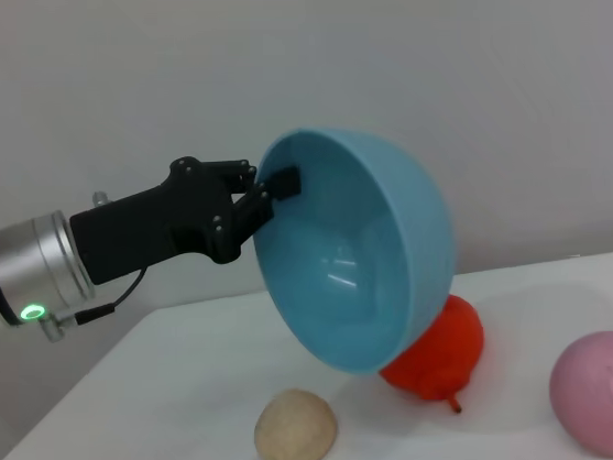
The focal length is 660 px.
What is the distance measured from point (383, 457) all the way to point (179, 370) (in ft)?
1.17

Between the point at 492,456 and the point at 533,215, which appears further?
the point at 533,215

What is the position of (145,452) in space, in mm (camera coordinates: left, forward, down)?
(153, 635, 212)

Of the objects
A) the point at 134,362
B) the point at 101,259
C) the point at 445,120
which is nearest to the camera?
the point at 101,259

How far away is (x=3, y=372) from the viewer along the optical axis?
1.21m

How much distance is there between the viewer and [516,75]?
49.9cm

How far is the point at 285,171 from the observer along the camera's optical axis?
0.44 metres

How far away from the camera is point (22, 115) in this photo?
0.79 metres

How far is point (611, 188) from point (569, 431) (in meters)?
0.23

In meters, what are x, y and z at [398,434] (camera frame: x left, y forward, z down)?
(-0.064, 0.464, 0.142)

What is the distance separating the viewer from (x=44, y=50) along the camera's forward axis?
0.71 m

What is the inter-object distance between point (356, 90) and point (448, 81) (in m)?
0.08

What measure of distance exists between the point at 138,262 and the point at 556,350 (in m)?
0.28

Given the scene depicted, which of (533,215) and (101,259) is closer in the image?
(101,259)

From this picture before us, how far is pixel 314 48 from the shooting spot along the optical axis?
0.56 meters

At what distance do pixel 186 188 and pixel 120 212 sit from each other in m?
0.04

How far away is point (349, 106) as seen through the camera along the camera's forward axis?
58.4cm

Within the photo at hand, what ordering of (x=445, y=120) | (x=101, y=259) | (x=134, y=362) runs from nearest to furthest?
1. (x=101, y=259)
2. (x=445, y=120)
3. (x=134, y=362)

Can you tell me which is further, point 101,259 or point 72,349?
point 72,349

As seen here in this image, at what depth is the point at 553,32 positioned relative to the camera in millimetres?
467

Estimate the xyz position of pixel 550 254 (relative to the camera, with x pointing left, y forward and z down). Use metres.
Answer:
(-0.213, 0.584, 0.022)

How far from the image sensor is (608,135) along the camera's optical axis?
0.50 m

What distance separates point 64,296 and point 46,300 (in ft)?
0.03
